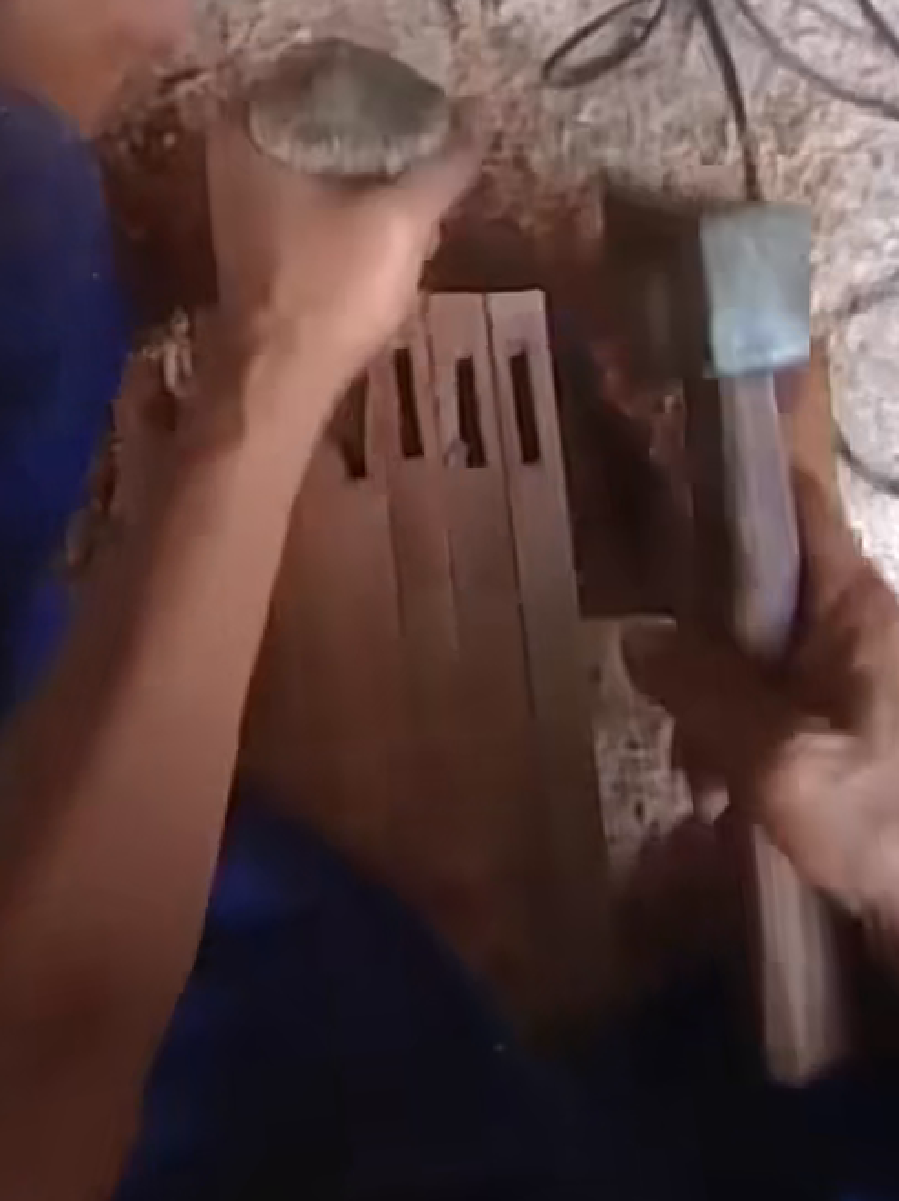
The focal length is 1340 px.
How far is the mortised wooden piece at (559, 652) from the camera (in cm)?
62.0
